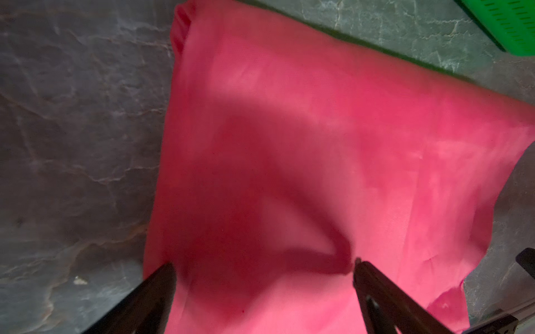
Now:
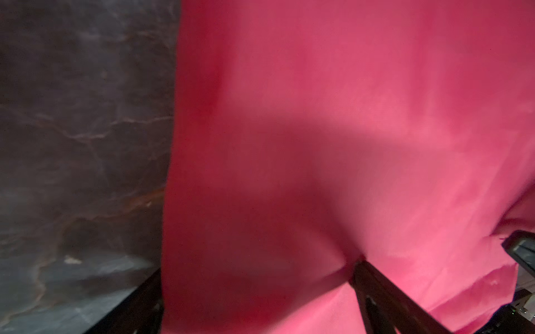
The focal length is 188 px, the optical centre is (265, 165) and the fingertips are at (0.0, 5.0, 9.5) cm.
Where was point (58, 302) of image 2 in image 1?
[62, 322]
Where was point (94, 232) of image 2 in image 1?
[101, 256]
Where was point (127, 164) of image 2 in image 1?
[134, 200]
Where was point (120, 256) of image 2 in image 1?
[120, 278]
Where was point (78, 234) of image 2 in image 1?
[89, 257]
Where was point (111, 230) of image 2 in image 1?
[116, 254]
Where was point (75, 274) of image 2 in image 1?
[80, 294]
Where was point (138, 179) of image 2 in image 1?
[141, 211]
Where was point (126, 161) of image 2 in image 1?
[134, 197]
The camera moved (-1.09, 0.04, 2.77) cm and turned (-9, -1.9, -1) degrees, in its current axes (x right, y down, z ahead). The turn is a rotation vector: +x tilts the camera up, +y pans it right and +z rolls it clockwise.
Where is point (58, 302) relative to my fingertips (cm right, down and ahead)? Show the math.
Match in image 1: (62, 322)
Lens distortion: small
Without the rotation = (62, 322) rotated by (9, 1.9, 1) degrees = (93, 271)
Parallax in x = 93 − 58 = 35 px
Pixels from centre = 93 − 265 = -172 px
Depth = (focal length × move right − pixels from centre × move ahead) ÷ parallax = (188 × (-1.09) − (-172) × 2.77) ÷ 35 = (-204.92 − (-476.44)) ÷ 35 = 271.52 ÷ 35 = 7.8 cm
Right of the camera ≈ -8.7 cm
Down from the camera ≈ 5.4 cm
Offset = (right, down, depth) − fingertips = (-8.7, 5.4, 7.8) − (0.0, 5.0, 9.5) = (-8.7, 0.4, -1.7) cm
Between the fingers? no
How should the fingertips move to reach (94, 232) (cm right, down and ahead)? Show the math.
Match in image 1: (101, 256)
Lens distortion: small
Without the rotation = (101, 256) rotated by (9, 1.9, 1) degrees = (119, 217)
Parallax in x = 119 − 94 = 25 px
Pixels from centre = 119 − 265 = -146 px
Depth = (focal length × move right − pixels from centre × move ahead) ÷ parallax = (188 × (-1.09) − (-146) × 2.77) ÷ 25 = (-204.92 − (-404.42)) ÷ 25 = 199.5 ÷ 25 = 8.0 cm
Right of the camera ≈ -7.3 cm
Down from the camera ≈ 2.7 cm
Offset = (right, down, depth) − fingertips = (-7.3, 2.7, 8.0) − (0.0, 5.0, 9.5) = (-7.3, -2.3, -1.5) cm
Between the fingers? no
